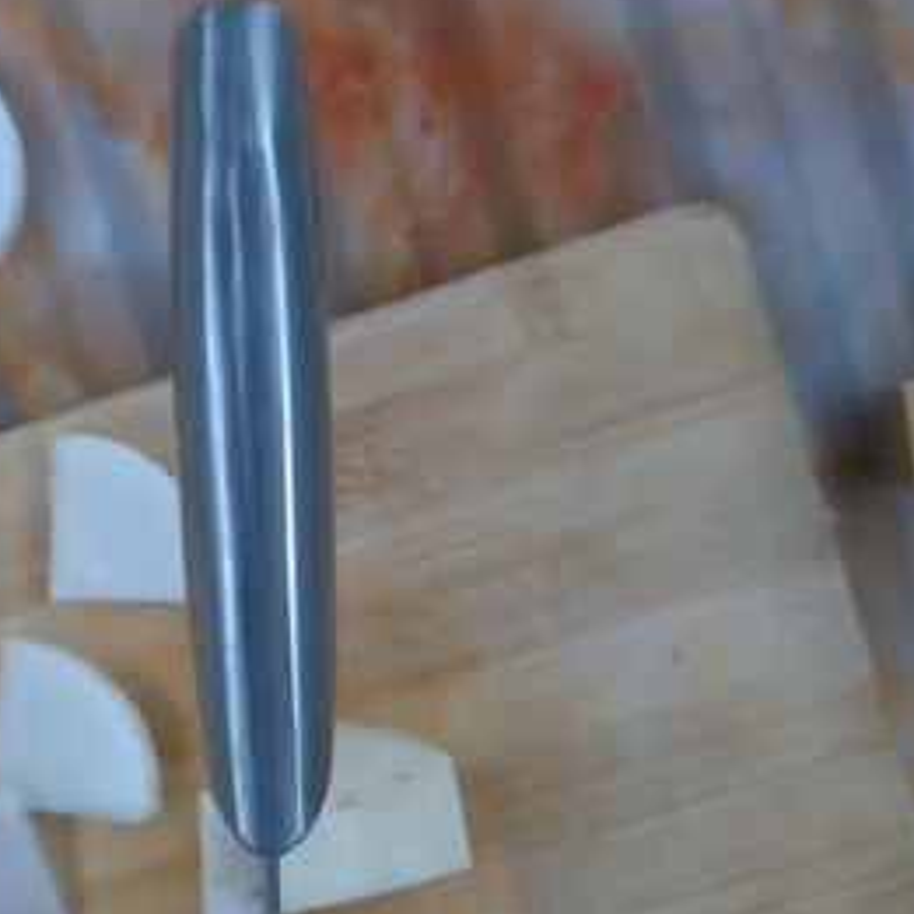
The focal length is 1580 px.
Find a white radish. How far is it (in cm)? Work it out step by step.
Position in the image: (351, 824)
Endpoints: (346, 722), (380, 894)
Size in pixels = √((380 - 346)² + (894 - 722)²) = 175 px
Actual size ≈ 3.7 cm
Depth = focal length × actual size / size in pixels = 1580 × 3.7 / 175 = 33.4 cm
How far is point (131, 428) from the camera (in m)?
0.336
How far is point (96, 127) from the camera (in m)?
0.347
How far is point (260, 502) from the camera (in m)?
0.158
